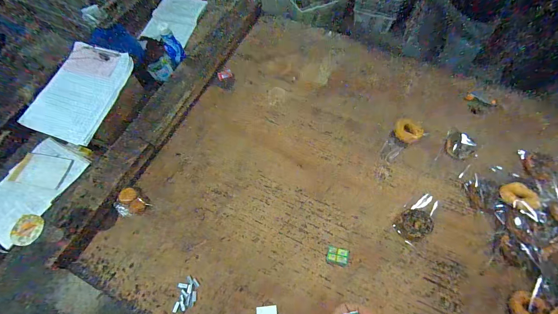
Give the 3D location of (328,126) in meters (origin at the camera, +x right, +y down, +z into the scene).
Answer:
(0.173, -0.104, 0.901)

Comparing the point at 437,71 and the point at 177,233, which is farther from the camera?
the point at 437,71

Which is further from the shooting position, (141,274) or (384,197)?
(384,197)

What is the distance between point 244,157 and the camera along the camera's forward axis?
0.852 meters

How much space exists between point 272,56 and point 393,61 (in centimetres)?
47.0

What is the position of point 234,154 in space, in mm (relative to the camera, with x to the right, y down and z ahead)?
(-144, -8, 854)

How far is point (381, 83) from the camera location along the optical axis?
37.17 inches

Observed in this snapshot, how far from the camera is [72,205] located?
27.12 inches

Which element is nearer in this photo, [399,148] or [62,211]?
[62,211]

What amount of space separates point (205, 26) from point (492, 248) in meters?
1.252

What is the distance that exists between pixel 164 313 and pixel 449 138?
963 millimetres

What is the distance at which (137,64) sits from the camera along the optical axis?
2.910 ft

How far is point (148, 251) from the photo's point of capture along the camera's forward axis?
2.346 ft

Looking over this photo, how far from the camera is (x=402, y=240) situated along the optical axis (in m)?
0.720

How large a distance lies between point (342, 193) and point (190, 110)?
59.0 centimetres

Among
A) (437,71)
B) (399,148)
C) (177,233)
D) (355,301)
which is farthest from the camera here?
(437,71)

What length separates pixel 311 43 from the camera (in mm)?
1057

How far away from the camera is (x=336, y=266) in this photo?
69.5 centimetres

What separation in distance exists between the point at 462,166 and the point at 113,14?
1307 mm

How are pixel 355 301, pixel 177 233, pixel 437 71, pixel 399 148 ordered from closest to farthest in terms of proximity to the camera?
pixel 355 301
pixel 177 233
pixel 399 148
pixel 437 71

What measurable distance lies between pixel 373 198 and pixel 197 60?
821 mm

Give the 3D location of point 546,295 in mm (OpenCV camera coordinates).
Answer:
(636, 330, 619)

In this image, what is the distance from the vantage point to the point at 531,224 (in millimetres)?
679
